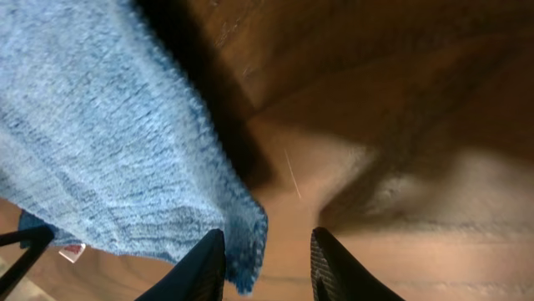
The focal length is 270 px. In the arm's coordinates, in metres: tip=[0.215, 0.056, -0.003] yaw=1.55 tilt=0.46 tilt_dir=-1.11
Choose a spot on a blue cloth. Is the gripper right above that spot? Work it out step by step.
Blue cloth: at (118, 174)
Where the gripper would land: (271, 233)
Offset right in the picture ≈ -0.094 m
Offset up in the picture ≈ -0.013 m, after correcting for the viewing angle (in raw pixels, the point is above the landing spot)
Picture right, in the arm's axes = (cos(yaw), sin(yaw)) = (cos(1.55), sin(1.55)) = (0.021, 1.000)
Picture up, in the arm's axes = (-sin(yaw), cos(yaw)) = (-1.000, 0.021)
Move = offset right · picture right + offset up · picture up = -0.094 · (0.021, 1.000) + (-0.013) · (-1.000, 0.021) = (0.011, -0.094) m
Goal = tip + move = (0.215, 0.056) + (0.011, -0.094) = (0.226, -0.038) m
Length of the move = √(0.011² + (-0.094)²) = 0.095 m
Lined up (within 0.02 m)? 0.095 ≥ 0.02, so no
